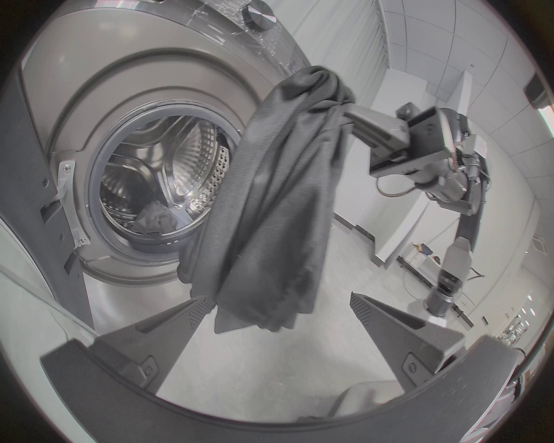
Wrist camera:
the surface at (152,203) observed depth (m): 0.41
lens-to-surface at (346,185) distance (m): 2.32
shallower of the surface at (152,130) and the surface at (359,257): surface at (152,130)
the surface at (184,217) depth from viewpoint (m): 0.51
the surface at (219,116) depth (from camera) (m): 0.21
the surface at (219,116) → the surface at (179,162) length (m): 0.36
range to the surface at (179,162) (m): 0.46
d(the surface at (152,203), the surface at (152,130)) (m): 0.23
